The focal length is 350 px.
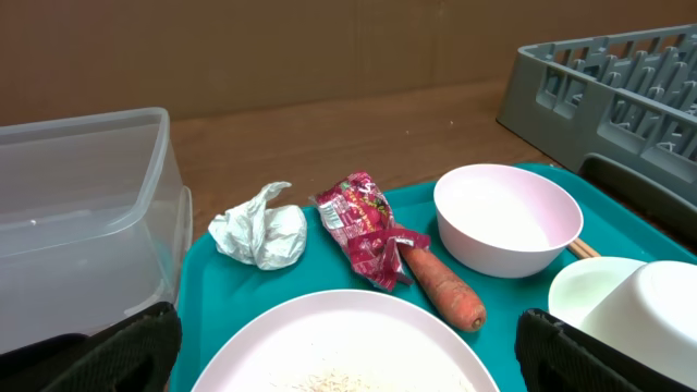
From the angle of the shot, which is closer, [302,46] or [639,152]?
[639,152]

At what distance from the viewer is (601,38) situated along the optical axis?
20.42 inches

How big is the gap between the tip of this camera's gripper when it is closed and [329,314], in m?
0.169

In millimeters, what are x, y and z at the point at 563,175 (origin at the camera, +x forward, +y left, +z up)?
(393, -240, 24)

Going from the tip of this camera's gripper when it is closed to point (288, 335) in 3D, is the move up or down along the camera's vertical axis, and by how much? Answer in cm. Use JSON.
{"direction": "down", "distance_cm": 6.3}

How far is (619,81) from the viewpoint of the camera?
0.519m

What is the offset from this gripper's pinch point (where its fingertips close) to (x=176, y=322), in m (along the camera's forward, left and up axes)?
(0.000, 0.046, 0.000)

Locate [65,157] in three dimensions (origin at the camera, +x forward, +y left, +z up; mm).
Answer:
(343, 278, 39)

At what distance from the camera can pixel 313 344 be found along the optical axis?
0.799 ft

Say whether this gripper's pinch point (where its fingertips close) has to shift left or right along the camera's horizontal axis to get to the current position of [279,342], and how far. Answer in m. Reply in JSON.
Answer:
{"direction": "left", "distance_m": 0.047}

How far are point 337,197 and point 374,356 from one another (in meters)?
0.152

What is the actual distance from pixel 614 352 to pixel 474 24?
654 mm

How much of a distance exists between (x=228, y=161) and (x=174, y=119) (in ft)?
0.591

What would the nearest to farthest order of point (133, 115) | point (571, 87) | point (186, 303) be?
point (186, 303) < point (133, 115) < point (571, 87)

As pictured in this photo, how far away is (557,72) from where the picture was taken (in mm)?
428

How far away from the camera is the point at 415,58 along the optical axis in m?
0.616

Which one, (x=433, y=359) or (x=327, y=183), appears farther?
(x=327, y=183)

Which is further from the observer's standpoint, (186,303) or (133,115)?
(133,115)

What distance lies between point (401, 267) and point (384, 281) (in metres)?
0.028

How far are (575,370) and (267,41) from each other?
571 millimetres

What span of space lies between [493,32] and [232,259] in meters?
0.591

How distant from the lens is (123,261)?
0.225 metres

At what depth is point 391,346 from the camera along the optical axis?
24.0 centimetres

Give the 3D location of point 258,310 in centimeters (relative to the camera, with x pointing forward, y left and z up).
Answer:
(27.7, 7.1, -8.9)

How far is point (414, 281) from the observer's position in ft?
0.961

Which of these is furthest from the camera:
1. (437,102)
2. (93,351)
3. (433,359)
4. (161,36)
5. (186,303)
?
(437,102)

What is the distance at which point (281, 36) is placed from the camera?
0.542 metres
